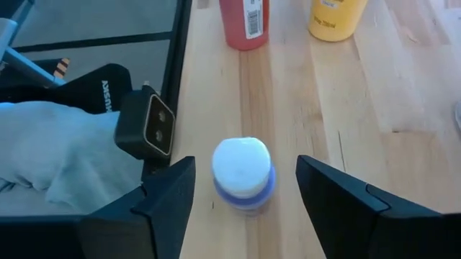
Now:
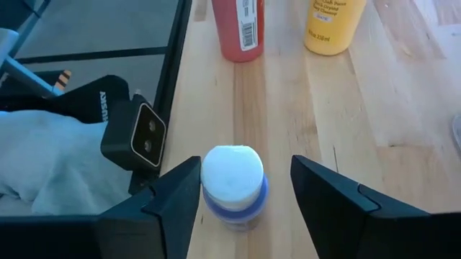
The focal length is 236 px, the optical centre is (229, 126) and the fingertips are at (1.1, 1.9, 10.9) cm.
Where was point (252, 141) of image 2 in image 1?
[259, 129]
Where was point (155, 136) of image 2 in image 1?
[165, 126]
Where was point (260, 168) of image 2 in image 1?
[267, 159]
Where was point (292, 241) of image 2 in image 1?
[300, 227]
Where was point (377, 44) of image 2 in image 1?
[383, 29]
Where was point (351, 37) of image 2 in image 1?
[357, 23]
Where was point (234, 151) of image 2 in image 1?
[242, 143]
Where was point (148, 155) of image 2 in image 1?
[159, 144]
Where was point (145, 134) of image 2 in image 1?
[155, 125]
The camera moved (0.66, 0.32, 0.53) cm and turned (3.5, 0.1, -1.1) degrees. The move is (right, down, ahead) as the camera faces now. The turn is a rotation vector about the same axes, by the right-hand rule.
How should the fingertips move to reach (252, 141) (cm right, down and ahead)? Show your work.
Match in image 1: (259, 129)
Lens distortion: small
Without the rotation = (259, 129) rotated by (-3.5, -0.1, 1.1) degrees = (258, 144)
Shift in x = 258 − 252 = 6 px, too small to triangulate
Estimated depth ≈ 21.3 cm
Right of the camera = (x − centre x) × depth / focal length = (252 − 229) × 21.3 / 236 = 2.1 cm
Down from the camera = (y − centre y) × depth / focal length = (141 − 126) × 21.3 / 236 = 1.4 cm
Offset = (right, down, depth) − fingertips = (2.1, 1.4, 21.3) − (1.1, 1.9, 10.9) = (1.0, -0.5, 10.4) cm
Would the fingertips close on that exact spot? no
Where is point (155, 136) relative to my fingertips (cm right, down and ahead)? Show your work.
Match in image 1: (165, 126)
Lens distortion: small
Without the rotation = (165, 126) rotated by (-3.5, -0.1, 1.1) degrees = (164, 139)
Shift in x = 164 − 155 = 9 px, too small to triangulate
Estimated depth ≈ 19.9 cm
Right of the camera = (x − centre x) × depth / focal length = (155 − 229) × 19.9 / 236 = -6.2 cm
Down from the camera = (y − centre y) × depth / focal length = (136 − 126) × 19.9 / 236 = 0.8 cm
Offset = (right, down, depth) − fingertips = (-6.2, 0.8, 19.9) − (1.1, 1.9, 10.9) = (-7.3, -1.1, 9.0) cm
Would the fingertips close on that exact spot? no
